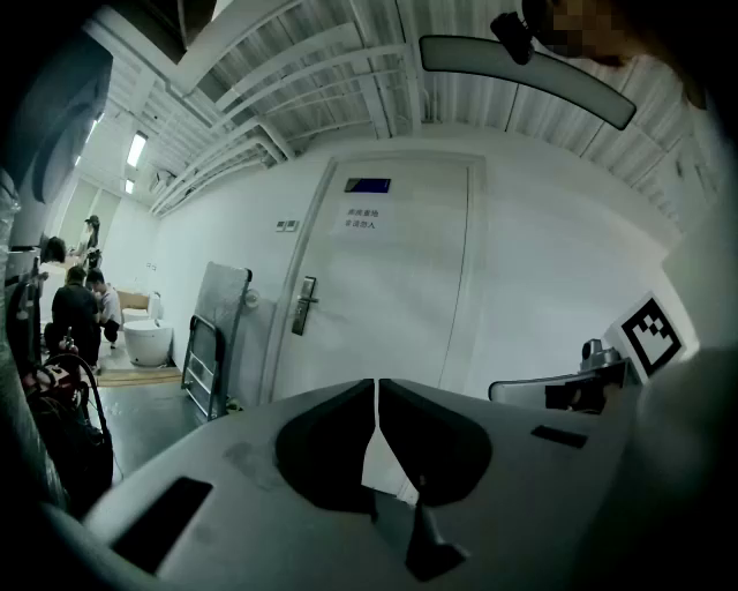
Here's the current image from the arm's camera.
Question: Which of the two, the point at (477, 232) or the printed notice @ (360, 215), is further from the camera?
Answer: The printed notice @ (360, 215) is the more distant one.

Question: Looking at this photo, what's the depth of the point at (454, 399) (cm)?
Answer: I'd say 7.0 cm.

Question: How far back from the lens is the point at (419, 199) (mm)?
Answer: Its depth is about 864 mm.

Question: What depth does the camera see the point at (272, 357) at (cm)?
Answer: About 93.2 cm from the camera.

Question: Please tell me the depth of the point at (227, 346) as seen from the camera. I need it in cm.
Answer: 82.7 cm from the camera.

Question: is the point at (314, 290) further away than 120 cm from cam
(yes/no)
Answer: no

